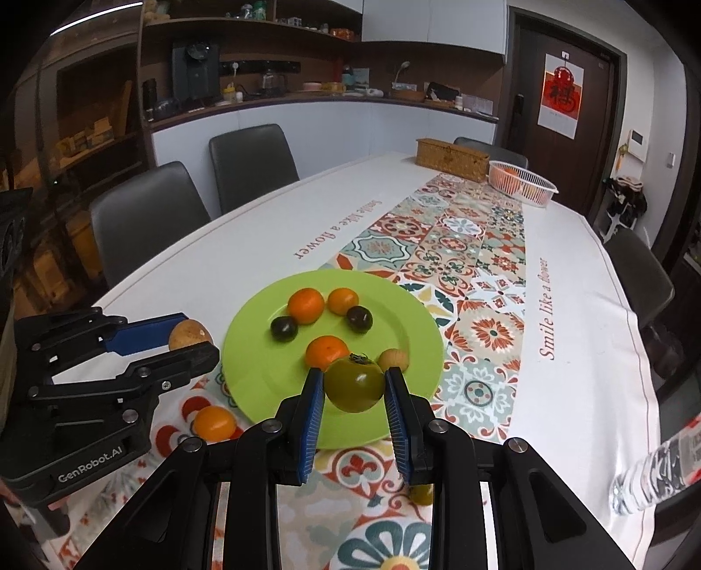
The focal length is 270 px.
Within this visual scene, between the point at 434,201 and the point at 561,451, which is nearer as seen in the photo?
the point at 561,451

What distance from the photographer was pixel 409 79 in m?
1.541

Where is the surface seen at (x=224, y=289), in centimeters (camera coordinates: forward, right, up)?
(34.4, -18.0, 1.8)

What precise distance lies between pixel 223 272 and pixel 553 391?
47.1 centimetres

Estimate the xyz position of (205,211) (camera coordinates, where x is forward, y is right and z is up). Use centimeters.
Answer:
(76.1, -49.4, 29.7)

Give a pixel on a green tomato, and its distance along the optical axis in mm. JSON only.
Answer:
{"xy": [355, 385], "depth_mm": 108}

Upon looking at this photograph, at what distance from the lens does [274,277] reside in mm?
363

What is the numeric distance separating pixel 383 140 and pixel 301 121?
2.688ft

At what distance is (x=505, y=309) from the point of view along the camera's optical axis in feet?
1.091

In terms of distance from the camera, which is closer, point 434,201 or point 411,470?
point 411,470

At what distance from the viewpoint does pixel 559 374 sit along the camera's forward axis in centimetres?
25.2

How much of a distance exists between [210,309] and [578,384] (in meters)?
0.478

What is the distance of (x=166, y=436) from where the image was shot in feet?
0.611

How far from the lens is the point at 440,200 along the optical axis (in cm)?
60.8

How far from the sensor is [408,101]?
1501 millimetres

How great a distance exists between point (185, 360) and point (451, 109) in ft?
6.508

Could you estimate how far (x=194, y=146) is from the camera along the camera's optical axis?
29.61 inches

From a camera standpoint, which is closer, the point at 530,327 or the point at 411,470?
the point at 411,470
